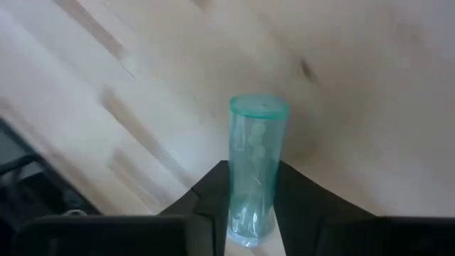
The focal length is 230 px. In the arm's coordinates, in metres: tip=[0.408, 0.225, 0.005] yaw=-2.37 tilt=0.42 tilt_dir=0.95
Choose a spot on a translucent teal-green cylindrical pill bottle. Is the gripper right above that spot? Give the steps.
Translucent teal-green cylindrical pill bottle: pixel (254, 170)
Spot straight below the gripper: (250, 168)
Error right in the image ≈ 0.006 m
Error up in the image ≈ 0.009 m
Image right, in the arm's axes = (cos(yaw), sin(yaw)) = (cos(-2.37), sin(-2.37)) = (-0.717, -0.697)
Image up, in the arm's axes = (-sin(yaw), cos(yaw)) = (0.697, -0.717)
Move = error right * image right + error up * image up = 0.006 * (-0.717, -0.697) + 0.009 * (0.697, -0.717) = (0.002, -0.011) m
New position = tip + move = (0.408, 0.225) + (0.002, -0.011) = (0.410, 0.214) m
Length of the move = sqrt(0.002^2 + (-0.011)^2) = 0.011 m
Lined up (within 0.02 m)? 0.011 < 0.02, so yes
